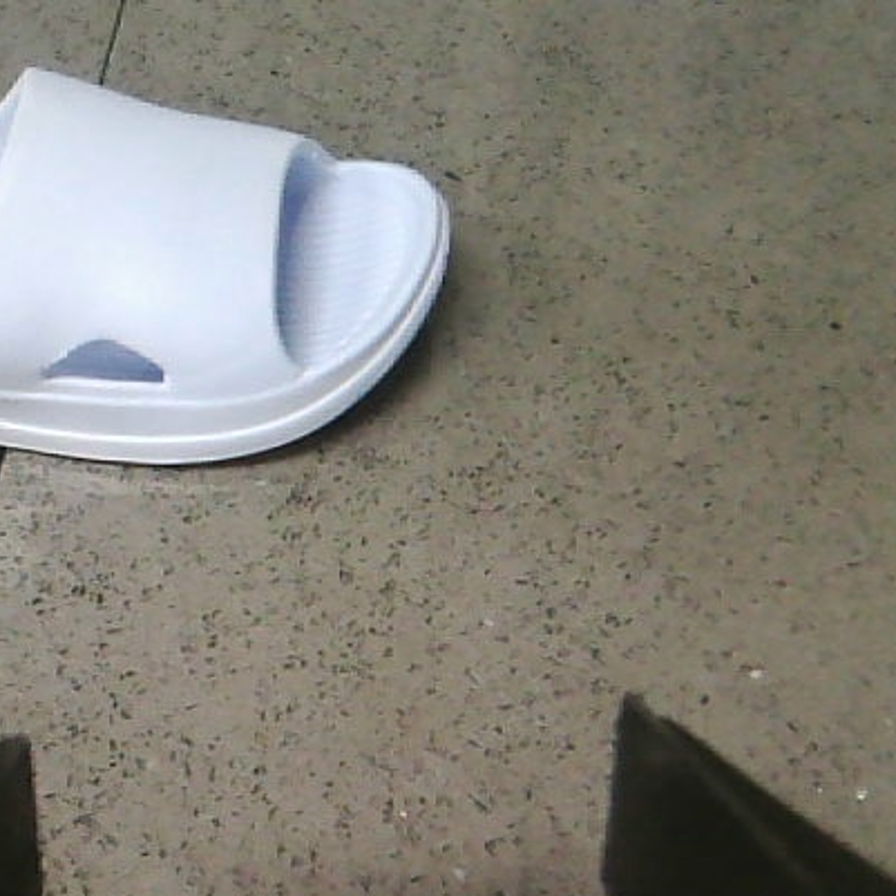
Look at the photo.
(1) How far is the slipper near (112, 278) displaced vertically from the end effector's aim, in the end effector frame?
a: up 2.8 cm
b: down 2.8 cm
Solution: a
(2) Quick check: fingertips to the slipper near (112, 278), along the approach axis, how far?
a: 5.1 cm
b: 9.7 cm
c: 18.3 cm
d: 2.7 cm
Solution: c
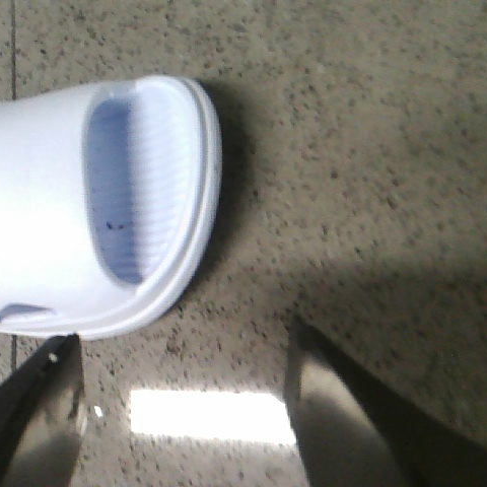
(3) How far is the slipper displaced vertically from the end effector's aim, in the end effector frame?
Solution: Up 1.2 cm
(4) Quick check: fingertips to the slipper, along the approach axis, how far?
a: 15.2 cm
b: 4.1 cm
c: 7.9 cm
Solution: c
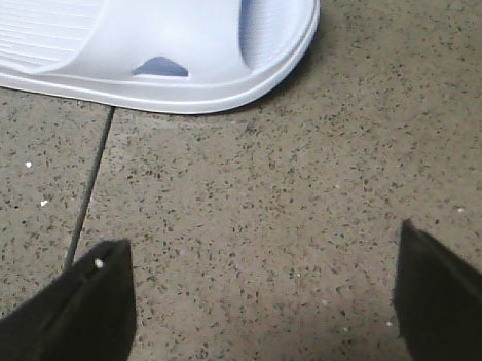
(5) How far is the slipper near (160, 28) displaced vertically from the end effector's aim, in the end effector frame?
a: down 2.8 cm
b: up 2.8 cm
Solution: b
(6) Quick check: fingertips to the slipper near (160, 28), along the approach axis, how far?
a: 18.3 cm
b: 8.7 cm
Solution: a
